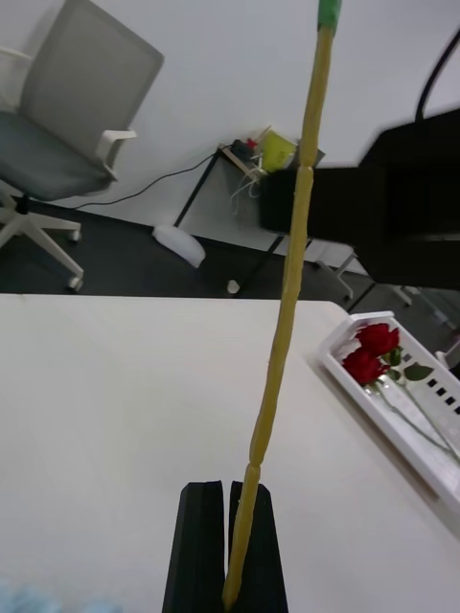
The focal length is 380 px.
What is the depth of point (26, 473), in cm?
31.6
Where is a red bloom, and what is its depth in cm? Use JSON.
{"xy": [359, 365], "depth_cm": 72.9}
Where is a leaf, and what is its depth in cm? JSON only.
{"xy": [416, 371], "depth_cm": 79.4}
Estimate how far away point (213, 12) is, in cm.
176.3
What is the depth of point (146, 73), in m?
1.419
